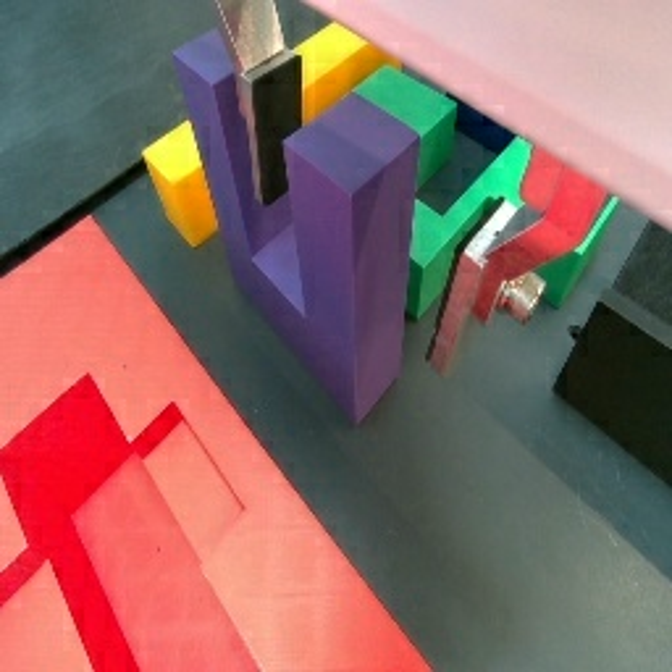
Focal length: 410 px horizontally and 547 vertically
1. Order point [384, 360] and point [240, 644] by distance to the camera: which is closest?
point [240, 644]
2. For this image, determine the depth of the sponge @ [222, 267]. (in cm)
not in this picture
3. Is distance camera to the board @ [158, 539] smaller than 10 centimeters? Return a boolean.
false
